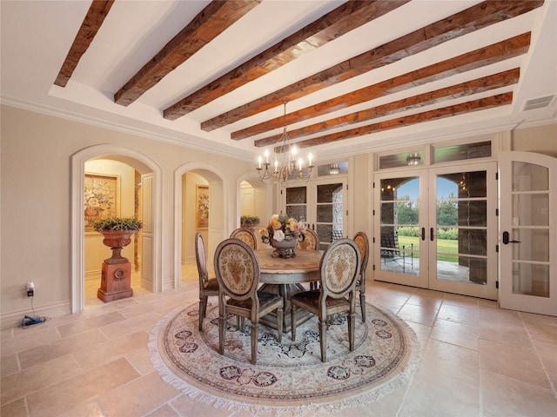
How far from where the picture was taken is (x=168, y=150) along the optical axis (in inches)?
161

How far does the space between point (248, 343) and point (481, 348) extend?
2187 millimetres

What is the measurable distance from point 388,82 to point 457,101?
1.21 meters

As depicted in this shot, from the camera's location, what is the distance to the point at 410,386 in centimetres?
181

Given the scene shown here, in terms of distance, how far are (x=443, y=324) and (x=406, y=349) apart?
87cm

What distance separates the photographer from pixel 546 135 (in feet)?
10.7

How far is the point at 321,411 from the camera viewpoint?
1.59 m

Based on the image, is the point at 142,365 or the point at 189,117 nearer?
the point at 142,365

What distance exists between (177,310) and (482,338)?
345 cm

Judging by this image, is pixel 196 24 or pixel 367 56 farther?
pixel 367 56

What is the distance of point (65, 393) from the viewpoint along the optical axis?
1.72 metres

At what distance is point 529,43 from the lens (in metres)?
1.92

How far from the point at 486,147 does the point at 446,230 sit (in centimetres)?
137

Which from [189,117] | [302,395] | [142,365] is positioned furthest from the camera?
[189,117]

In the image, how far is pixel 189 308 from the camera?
3.26 meters

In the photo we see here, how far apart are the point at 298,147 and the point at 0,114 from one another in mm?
4127

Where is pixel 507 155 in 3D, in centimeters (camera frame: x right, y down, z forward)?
(306, -70, 330)

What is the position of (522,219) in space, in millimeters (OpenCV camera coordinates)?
(3261, 145, 3303)

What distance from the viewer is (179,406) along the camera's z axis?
162 cm

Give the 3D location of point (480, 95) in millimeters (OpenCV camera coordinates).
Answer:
(2405, -1350, 2939)

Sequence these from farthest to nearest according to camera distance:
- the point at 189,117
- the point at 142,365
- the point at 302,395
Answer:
1. the point at 189,117
2. the point at 142,365
3. the point at 302,395

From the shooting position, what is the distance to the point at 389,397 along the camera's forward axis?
1704 mm

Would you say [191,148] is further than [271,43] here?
Yes
